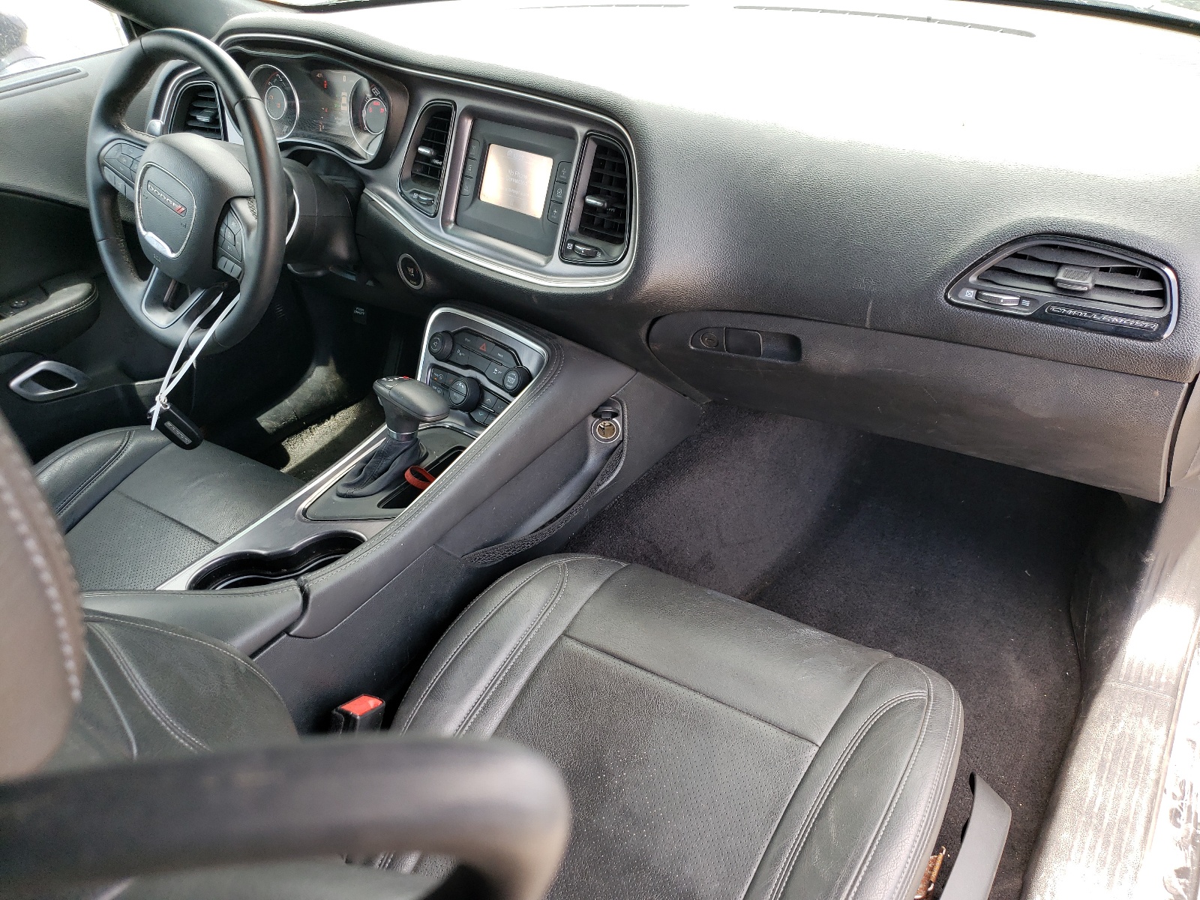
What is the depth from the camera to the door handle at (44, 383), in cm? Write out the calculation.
Edge pixels: (14, 391), (81, 371)
True size across the line of sight ≈ 10.9 cm
Size in pixels = √((81 - 14)² + (391 - 371)²) = 70 px
Focal length ≈ 900 px
Distance = focal length × true size / size in pixels = 900 × 10.9 / 70 = 140.1 cm
